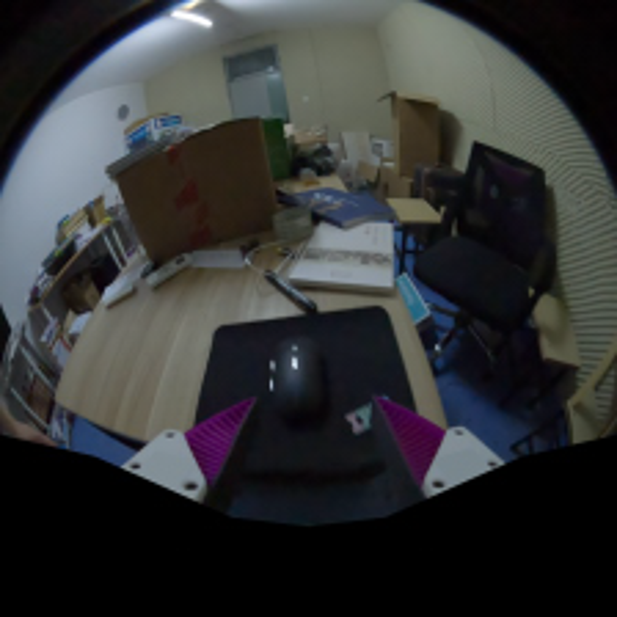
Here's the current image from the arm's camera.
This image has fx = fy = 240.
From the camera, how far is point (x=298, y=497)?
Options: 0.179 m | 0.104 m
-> 0.179 m
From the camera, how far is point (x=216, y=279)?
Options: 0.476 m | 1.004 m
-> 0.476 m
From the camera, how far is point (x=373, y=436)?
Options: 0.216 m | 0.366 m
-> 0.216 m
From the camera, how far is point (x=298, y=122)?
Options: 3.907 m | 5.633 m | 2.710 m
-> 2.710 m
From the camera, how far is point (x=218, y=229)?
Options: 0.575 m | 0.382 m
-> 0.575 m
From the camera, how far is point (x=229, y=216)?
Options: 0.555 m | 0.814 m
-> 0.555 m
